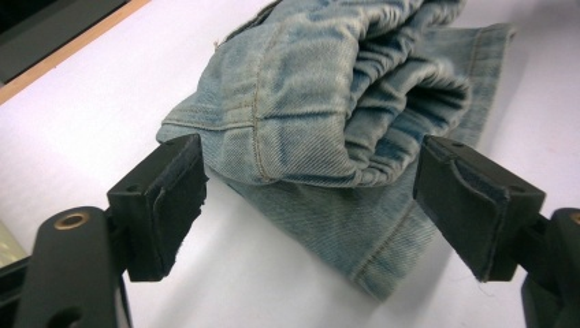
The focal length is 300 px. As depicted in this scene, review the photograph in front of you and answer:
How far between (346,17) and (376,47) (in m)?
0.031

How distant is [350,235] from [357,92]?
76 mm

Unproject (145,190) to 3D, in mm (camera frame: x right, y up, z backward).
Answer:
(-35, -6, -71)

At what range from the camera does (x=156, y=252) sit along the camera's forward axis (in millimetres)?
75

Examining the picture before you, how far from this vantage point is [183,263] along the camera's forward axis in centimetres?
17.7

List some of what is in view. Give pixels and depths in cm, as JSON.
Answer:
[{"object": "denim garment", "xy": [342, 115], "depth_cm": 11.6}]

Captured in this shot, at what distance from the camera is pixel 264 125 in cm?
13.1

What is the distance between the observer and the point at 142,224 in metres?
0.072

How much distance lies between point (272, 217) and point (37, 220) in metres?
0.182

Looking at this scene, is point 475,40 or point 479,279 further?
point 475,40

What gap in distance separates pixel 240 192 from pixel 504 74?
208mm

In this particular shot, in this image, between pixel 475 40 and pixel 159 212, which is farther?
pixel 475 40

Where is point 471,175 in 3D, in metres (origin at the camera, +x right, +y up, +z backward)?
(0.049, -0.003, -0.080)

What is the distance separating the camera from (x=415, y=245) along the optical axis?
5.94 inches

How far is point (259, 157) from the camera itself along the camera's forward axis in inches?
5.22

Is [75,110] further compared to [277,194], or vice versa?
[75,110]

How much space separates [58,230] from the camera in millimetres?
66

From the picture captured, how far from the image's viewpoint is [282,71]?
13.2 cm
